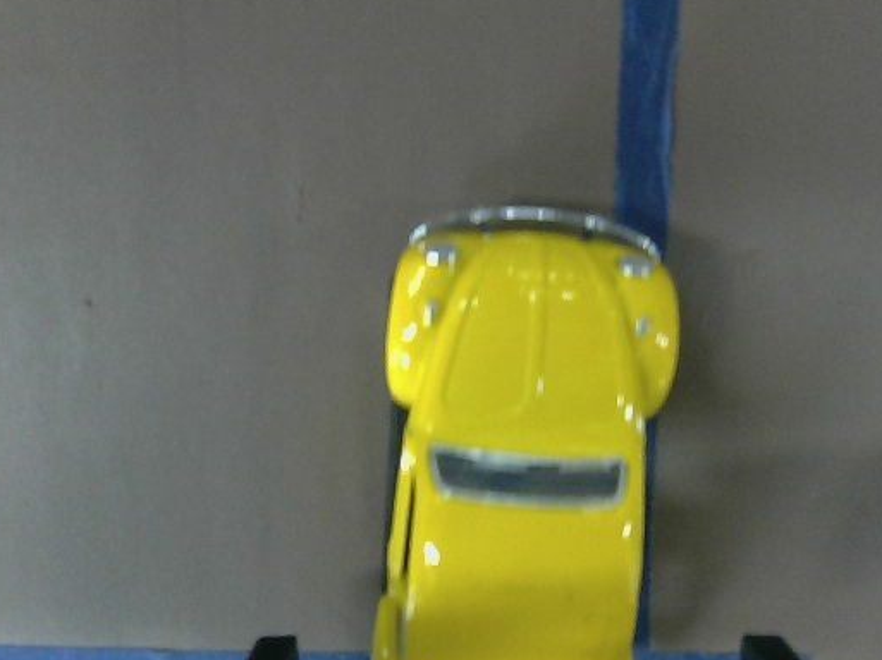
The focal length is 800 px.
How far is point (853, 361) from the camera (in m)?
0.151
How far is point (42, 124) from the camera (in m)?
0.145
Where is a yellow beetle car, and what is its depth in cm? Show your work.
Location: (530, 351)
Opposite edges: (396, 491), (643, 502)
Size in pixels = √((643 − 396)² + (502 − 491)²) = 247 px
Physical size ≈ 4.0 cm
Distance from the camera = focal length × physical size ÷ size in pixels = 800 × 4.0 ÷ 247 = 13.0 cm
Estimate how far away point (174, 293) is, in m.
0.150
